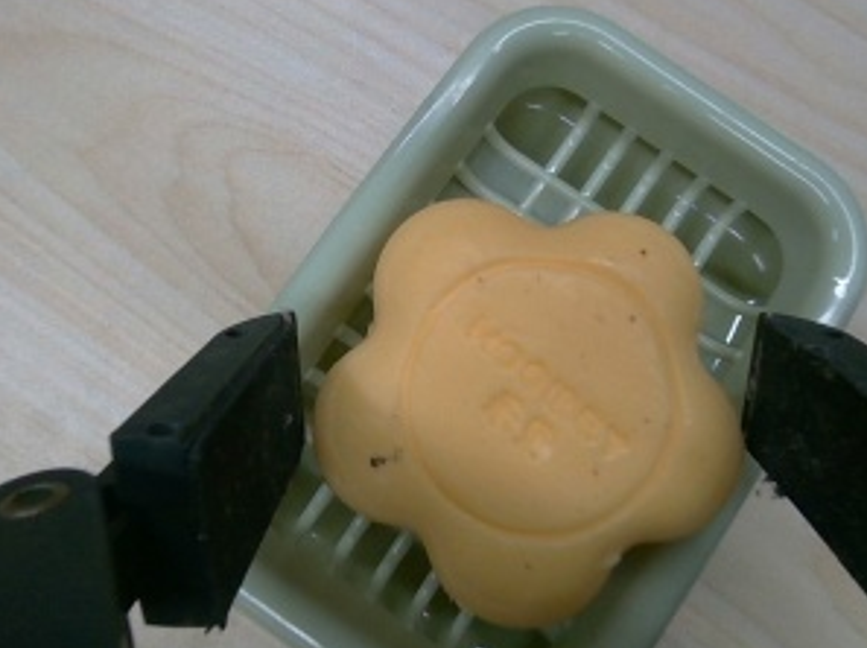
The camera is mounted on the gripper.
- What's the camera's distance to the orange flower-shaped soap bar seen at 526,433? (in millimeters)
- roughly 76 mm
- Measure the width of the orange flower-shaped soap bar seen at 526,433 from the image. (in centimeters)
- roughly 5.2 cm
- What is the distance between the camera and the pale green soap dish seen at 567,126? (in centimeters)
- roughly 12.8 cm
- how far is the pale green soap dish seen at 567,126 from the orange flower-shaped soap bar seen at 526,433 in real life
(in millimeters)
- roughly 75 mm
